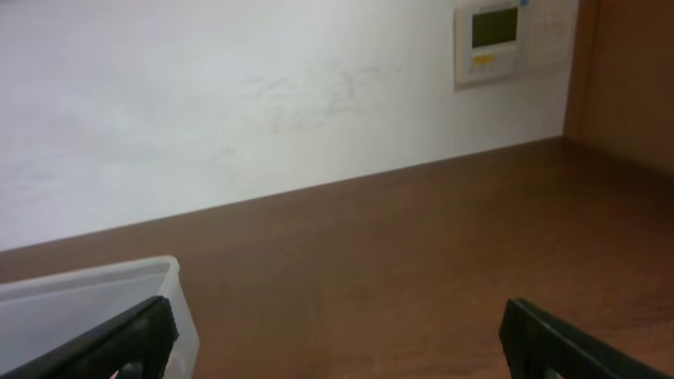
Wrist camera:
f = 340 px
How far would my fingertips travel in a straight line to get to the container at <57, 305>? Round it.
34 centimeters
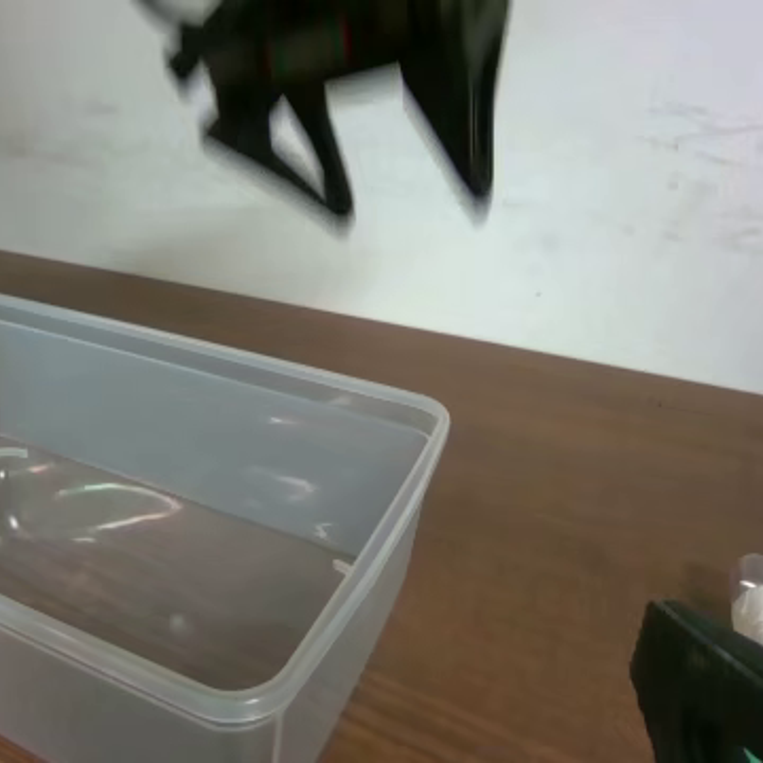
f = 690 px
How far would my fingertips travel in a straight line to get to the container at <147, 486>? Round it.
34 centimeters
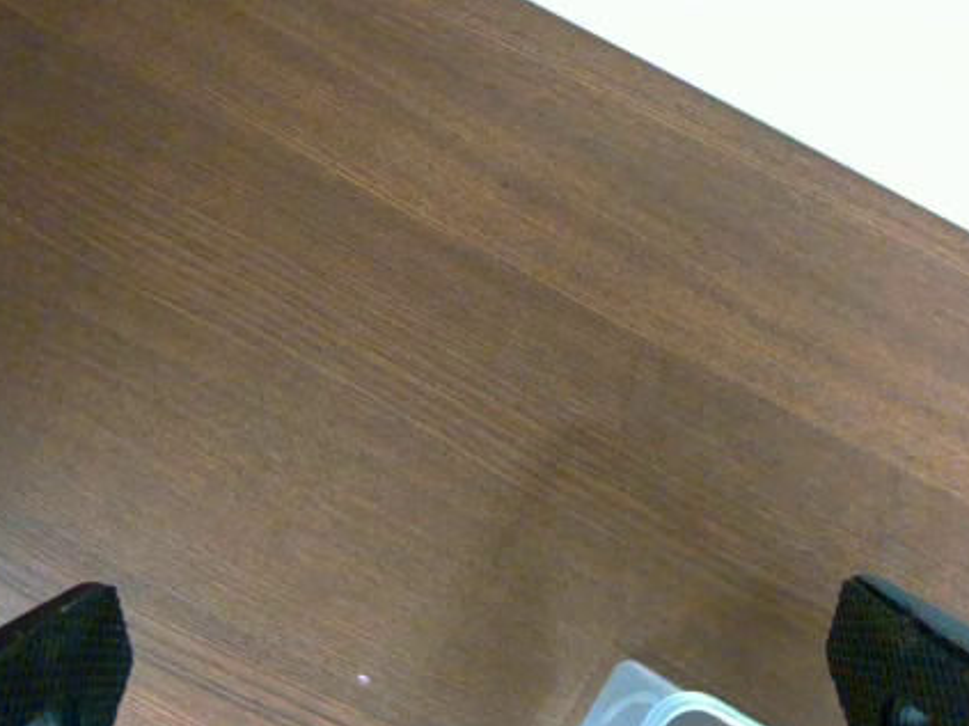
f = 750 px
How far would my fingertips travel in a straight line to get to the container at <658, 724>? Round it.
23 centimeters
